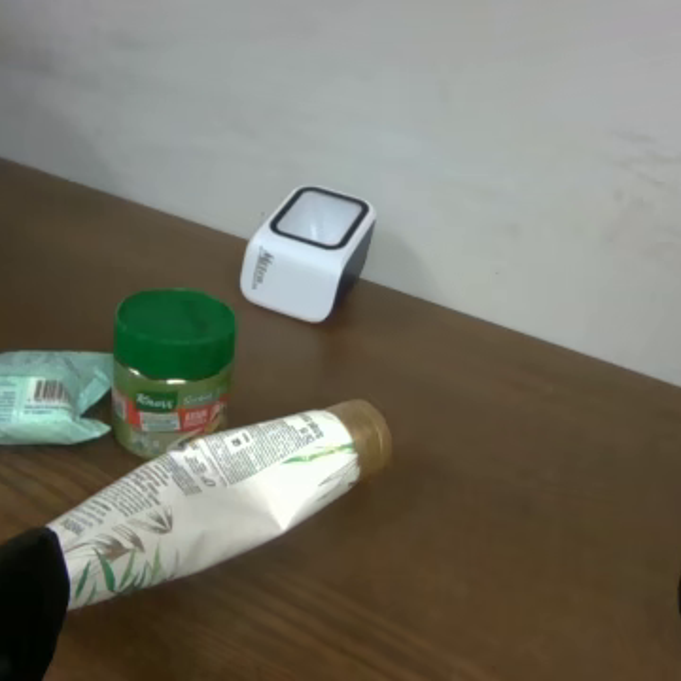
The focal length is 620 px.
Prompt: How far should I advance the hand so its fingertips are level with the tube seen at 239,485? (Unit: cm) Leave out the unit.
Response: 17.3

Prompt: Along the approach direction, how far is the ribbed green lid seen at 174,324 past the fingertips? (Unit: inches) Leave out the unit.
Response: 9.2

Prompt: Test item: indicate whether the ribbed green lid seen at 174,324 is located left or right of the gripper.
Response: left

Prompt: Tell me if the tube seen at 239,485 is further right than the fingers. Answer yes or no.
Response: No.

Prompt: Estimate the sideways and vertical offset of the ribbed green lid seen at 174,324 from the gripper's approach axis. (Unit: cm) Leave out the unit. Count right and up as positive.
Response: (-10.5, -6.0)

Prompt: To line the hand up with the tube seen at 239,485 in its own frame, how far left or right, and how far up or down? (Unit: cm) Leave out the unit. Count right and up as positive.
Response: (-6.3, -12.1)

